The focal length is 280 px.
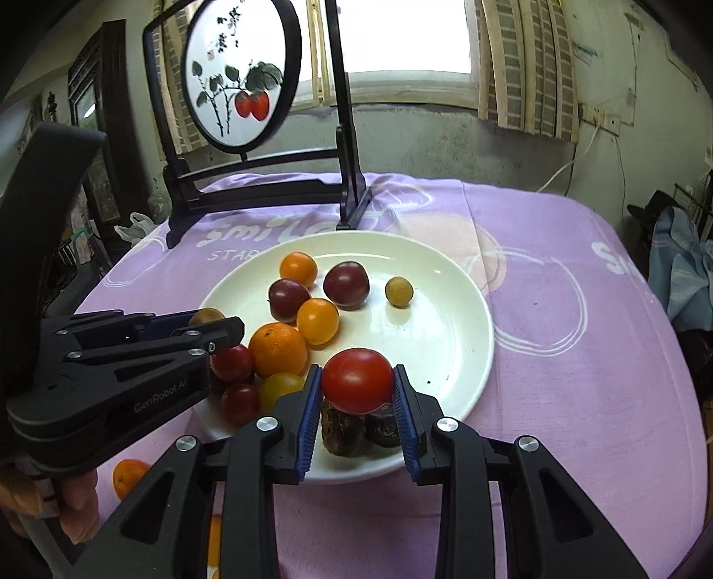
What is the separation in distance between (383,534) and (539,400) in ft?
0.476

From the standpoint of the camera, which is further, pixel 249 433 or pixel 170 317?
pixel 170 317

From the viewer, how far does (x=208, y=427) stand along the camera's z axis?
148 mm

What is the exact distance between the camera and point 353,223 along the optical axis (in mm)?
348

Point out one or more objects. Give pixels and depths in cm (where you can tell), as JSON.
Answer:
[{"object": "orange", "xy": [127, 477]}, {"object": "dark fruits", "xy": [351, 430], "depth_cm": 13.5}, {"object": "red tomato", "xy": [356, 381], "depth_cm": 10.7}]

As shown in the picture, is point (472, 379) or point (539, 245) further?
point (539, 245)

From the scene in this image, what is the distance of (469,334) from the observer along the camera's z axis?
200 mm

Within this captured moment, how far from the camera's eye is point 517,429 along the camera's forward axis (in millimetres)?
155

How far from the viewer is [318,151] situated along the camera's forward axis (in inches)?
12.90

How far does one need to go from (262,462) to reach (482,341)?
170mm

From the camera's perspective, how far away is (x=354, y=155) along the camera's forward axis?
0.327 meters

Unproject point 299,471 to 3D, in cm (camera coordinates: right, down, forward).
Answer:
(-1.6, 4.7, 6.5)

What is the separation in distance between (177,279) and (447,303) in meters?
0.340

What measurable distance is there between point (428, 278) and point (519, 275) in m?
0.105

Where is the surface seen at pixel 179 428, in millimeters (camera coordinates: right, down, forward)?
(-148, 104, 176)

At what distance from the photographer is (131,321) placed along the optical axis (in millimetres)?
124

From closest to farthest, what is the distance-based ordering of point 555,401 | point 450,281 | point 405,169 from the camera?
1. point 555,401
2. point 450,281
3. point 405,169

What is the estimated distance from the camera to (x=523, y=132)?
66.7 centimetres
